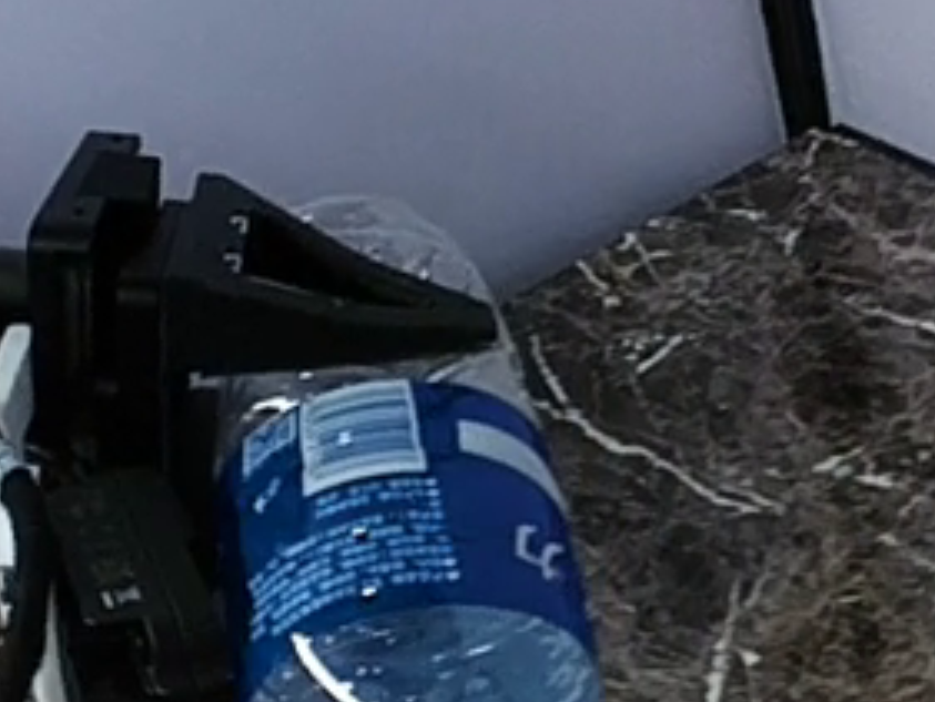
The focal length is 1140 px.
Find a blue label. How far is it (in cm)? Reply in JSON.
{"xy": [384, 497], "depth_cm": 18.7}
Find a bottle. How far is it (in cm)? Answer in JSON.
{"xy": [420, 690], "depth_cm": 16.4}
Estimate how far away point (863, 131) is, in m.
0.867
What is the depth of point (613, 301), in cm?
75.8
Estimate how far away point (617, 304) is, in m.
0.752
